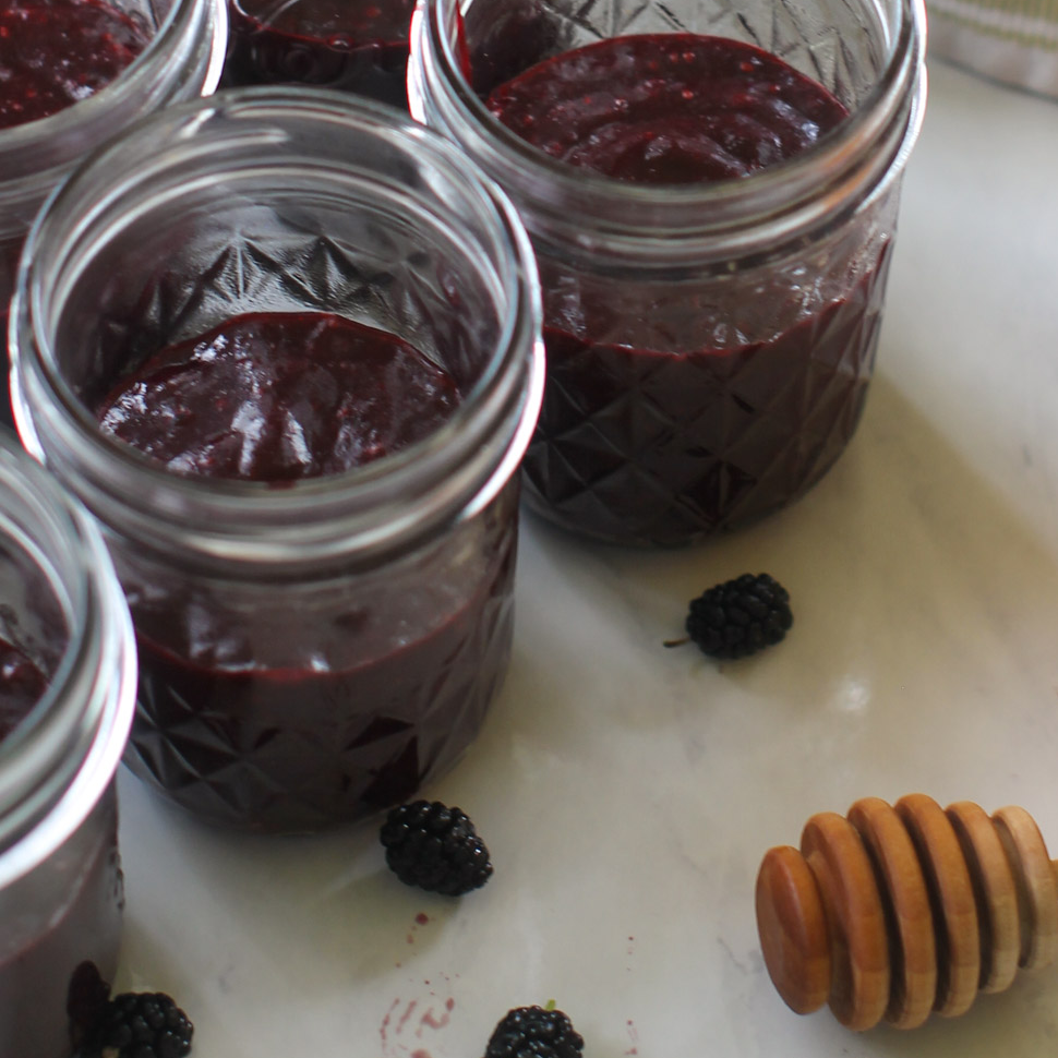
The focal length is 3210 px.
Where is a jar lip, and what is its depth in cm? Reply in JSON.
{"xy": [286, 500], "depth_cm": 40.3}
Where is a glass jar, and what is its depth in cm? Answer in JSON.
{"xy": [302, 566], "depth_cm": 41.2}
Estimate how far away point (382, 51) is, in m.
0.494
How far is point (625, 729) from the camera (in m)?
0.488
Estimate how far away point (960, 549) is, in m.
0.509
